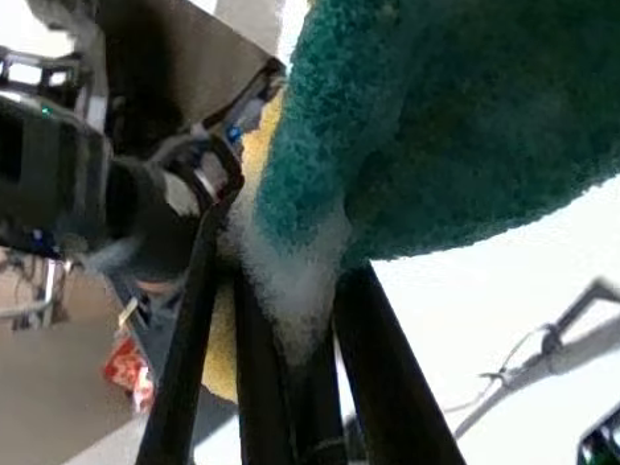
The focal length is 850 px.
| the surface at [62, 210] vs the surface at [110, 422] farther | surface at [110, 422] |
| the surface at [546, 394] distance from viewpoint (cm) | 116.5 |
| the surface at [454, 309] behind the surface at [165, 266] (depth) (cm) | 66.9 |
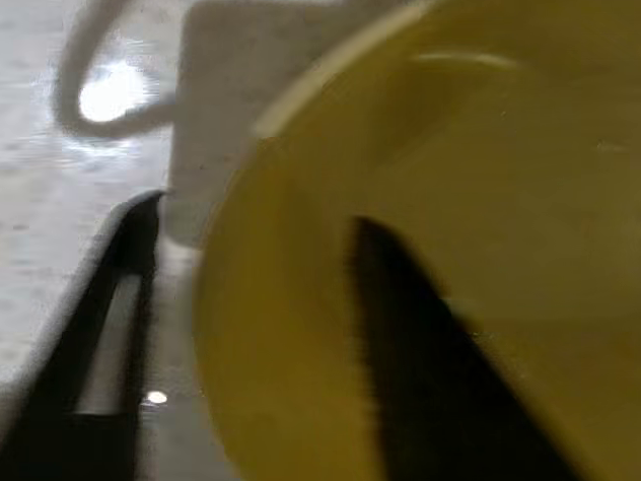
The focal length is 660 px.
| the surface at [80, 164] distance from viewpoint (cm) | 15.0 |
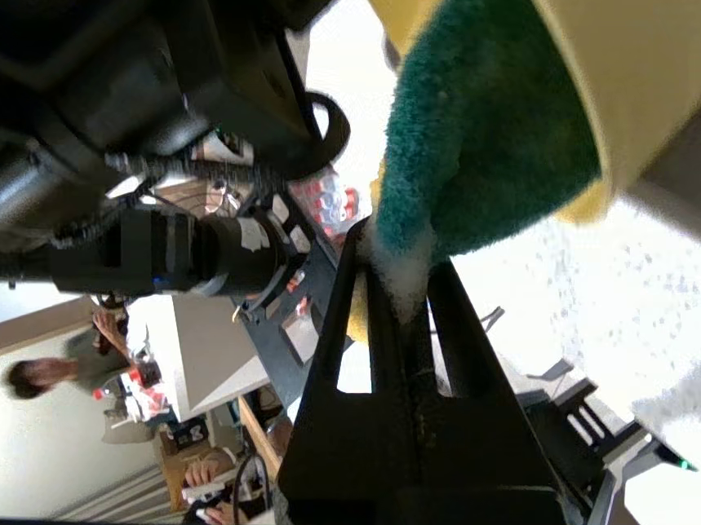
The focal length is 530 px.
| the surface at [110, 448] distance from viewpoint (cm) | 400.7 |
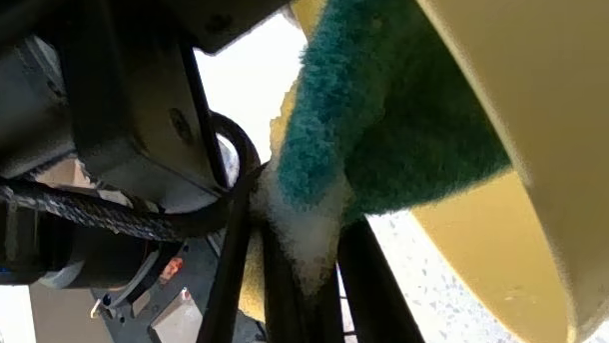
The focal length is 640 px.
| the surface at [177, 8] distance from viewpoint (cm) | 16.7 |
